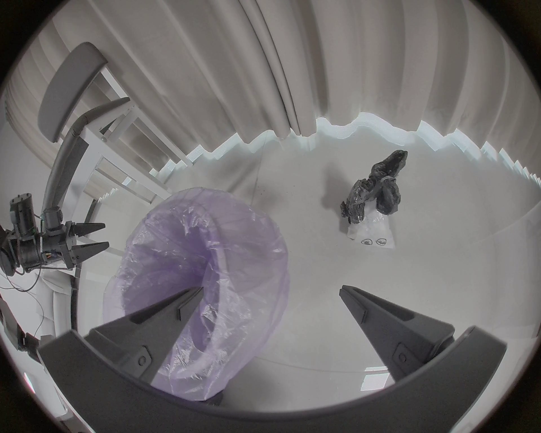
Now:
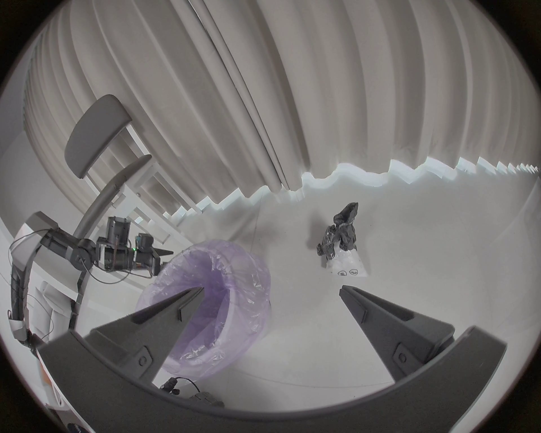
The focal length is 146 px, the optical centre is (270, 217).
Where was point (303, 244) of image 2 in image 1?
[318, 201]
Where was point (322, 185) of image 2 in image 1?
[339, 135]
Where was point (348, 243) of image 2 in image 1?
[394, 203]
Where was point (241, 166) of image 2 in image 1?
[241, 104]
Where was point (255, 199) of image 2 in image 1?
[256, 145]
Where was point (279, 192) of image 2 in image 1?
[287, 138]
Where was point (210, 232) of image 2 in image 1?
[202, 187]
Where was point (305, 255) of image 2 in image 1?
[319, 216]
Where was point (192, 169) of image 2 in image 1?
[179, 111]
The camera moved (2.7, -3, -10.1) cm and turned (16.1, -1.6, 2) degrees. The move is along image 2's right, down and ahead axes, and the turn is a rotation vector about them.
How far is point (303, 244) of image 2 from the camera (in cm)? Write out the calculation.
Same point in image 1: (318, 201)
Lens distortion: small
With the camera's turn undone = (318, 201) rotated by (-16.1, 1.6, -2) degrees = (323, 241)
Shift in x = 323 - 303 = 20 px
Pixels from centre = 323 - 270 = 53 px
Depth = (focal length · move right - pixels from centre · move ahead) / shift = (146 · 2.7 - 53 · (-10.1)) / 20 = (394.2 - (-535.3)) / 20 = 929.5 / 20 = 46.5 cm
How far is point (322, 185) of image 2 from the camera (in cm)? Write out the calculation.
Same point in image 1: (339, 135)
Lens distortion: too large to triangulate
Depth by eye ≈ 61.2 cm
